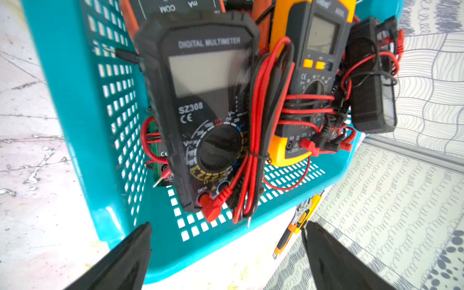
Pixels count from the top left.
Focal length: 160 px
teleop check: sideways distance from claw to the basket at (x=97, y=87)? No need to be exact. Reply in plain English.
Probably 6 cm to the left.
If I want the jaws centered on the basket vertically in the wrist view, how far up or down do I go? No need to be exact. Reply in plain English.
The basket is 7 cm up.
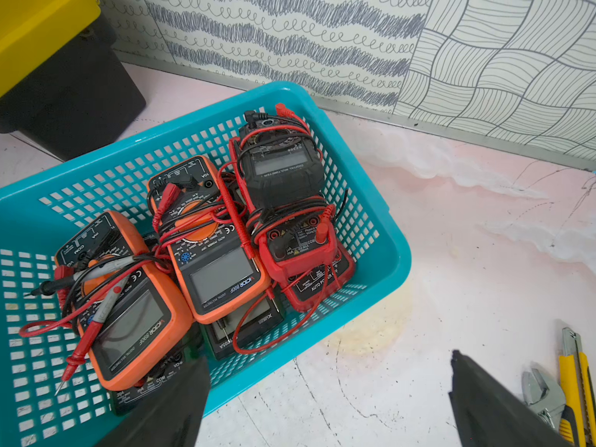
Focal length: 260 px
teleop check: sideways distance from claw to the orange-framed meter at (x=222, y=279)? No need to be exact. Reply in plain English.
Probably 10 cm to the left.
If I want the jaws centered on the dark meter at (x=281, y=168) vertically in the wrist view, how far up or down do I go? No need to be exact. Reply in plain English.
The dark meter at (x=281, y=168) is 3 cm up.
